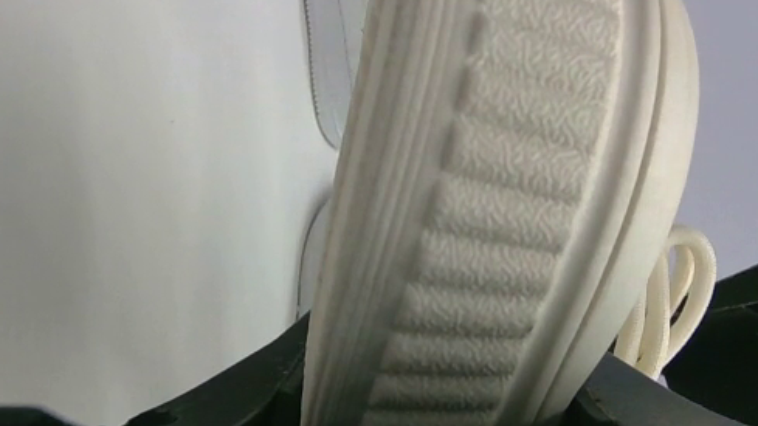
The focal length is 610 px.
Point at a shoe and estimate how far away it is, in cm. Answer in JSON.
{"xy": [520, 135], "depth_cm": 6.7}
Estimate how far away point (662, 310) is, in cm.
14.5
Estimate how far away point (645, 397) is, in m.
0.082
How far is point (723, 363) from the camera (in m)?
0.263
